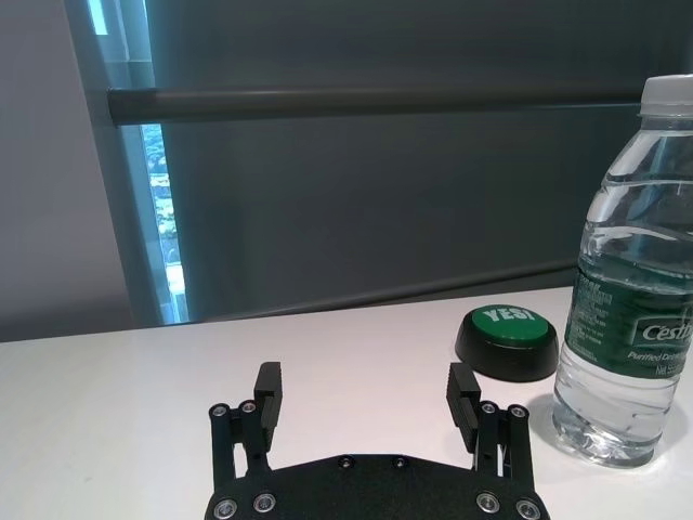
Between point (331, 195) and point (151, 433), which is further from where the shot was taken?
point (331, 195)
depth check: point (567, 99) beyond point (284, 215)?
No
Depth difference? point (225, 257) vs. point (110, 222). Use inches. Number only.
16.9
Camera distance of point (210, 130)? Use inches. Number only.
30.6
